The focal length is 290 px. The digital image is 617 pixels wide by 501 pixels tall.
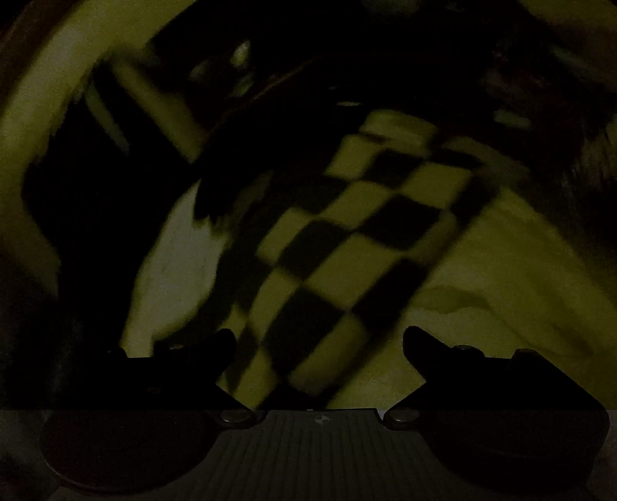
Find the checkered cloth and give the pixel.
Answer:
[359,239]

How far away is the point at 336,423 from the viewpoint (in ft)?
0.188

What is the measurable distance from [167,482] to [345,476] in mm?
33

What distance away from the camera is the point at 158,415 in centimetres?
5.5

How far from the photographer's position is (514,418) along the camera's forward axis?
4.9 centimetres

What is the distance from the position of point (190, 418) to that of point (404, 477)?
0.049m

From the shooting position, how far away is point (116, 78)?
3.285 feet

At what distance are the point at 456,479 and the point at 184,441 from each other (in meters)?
0.055

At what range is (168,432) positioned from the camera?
0.050 meters

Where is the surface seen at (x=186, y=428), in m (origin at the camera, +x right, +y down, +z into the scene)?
(-0.029, 0.038, 0.053)

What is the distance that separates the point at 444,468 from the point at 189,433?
0.176 ft

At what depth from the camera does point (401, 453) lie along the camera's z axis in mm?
47

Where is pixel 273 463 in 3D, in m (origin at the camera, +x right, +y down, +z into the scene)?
(-0.008, 0.039, 0.045)

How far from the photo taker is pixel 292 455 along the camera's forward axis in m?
0.048

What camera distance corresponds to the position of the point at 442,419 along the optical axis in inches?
2.17
